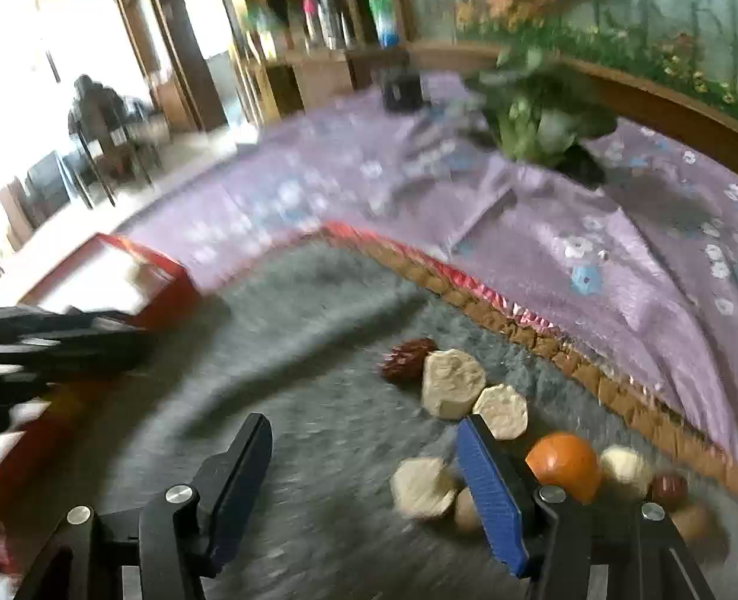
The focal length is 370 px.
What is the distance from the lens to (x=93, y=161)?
2.204 meters

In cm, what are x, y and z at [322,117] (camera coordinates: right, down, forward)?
(-6.7, -27.6, 50.1)

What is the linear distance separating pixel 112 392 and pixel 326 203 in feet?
0.771

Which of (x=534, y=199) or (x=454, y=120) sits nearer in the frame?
(x=534, y=199)

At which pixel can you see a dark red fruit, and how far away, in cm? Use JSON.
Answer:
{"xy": [409, 360], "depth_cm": 17.1}

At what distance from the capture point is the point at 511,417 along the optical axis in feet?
0.459

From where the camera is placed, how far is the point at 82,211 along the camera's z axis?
282.0cm

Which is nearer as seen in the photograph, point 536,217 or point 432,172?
point 536,217

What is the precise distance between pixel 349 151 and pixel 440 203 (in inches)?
6.40

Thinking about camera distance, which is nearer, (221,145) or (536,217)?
(536,217)

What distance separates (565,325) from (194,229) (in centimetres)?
34.0

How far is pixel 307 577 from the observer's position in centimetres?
11.8

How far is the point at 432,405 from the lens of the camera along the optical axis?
0.159 meters

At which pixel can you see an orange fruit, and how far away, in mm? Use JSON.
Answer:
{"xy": [563, 463], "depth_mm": 110}

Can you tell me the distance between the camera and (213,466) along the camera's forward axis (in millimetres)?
82

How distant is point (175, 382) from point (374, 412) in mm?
125

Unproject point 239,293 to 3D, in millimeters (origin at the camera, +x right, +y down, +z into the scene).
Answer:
(-90, -5, 244)

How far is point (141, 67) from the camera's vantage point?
322.1cm

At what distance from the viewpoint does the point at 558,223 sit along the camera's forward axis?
0.248 meters
